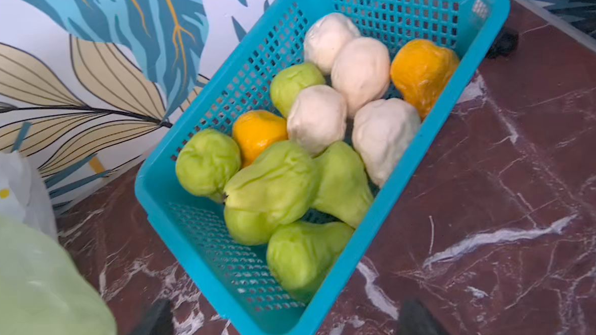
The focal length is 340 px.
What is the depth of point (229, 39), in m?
0.527
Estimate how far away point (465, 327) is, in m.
0.284
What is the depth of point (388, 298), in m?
0.318
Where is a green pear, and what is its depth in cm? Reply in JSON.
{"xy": [343, 198], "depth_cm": 33.6}
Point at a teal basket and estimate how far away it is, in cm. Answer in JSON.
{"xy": [400, 5], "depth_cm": 39.1}
